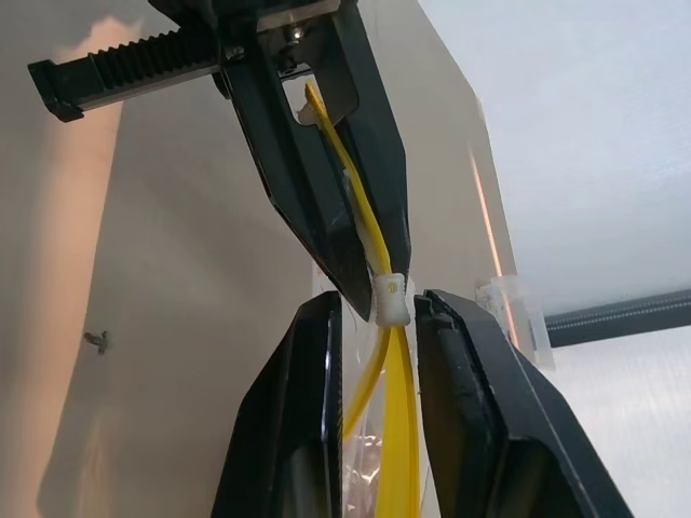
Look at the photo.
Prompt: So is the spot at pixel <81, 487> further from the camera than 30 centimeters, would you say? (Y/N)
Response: N

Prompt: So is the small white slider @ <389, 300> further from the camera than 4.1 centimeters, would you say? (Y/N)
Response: Y

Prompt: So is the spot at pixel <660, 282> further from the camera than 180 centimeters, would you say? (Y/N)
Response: N

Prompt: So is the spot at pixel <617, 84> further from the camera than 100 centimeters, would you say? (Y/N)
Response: N

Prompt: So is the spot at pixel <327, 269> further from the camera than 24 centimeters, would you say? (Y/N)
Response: N

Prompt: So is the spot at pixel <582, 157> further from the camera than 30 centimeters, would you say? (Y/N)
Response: Y

